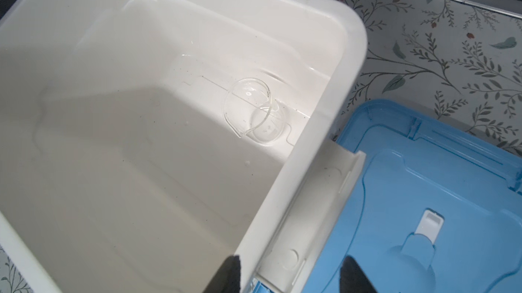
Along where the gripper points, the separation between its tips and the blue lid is 7.8 cm.
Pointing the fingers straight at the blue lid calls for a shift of 18.9 cm to the right and 14.3 cm down.
